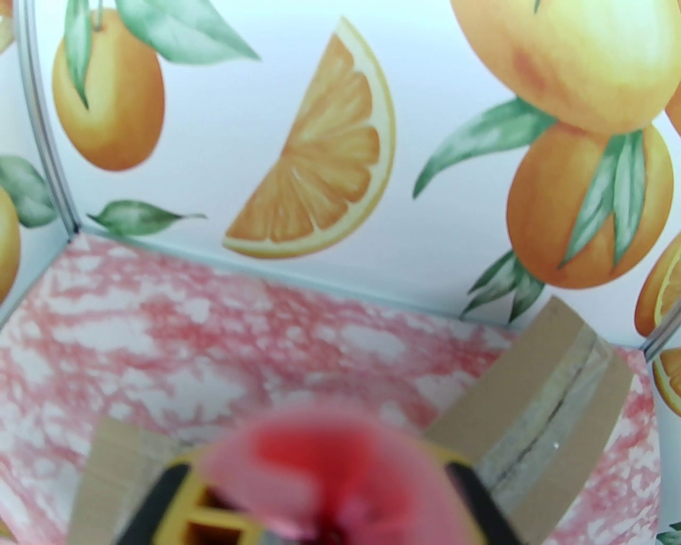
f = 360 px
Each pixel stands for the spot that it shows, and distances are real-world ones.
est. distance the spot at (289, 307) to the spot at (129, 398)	0.250 m
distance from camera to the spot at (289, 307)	0.480 m
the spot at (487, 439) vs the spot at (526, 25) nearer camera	the spot at (487, 439)
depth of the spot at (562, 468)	0.159 m
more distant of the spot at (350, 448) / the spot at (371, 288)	the spot at (371, 288)
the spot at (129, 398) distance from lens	0.356 m
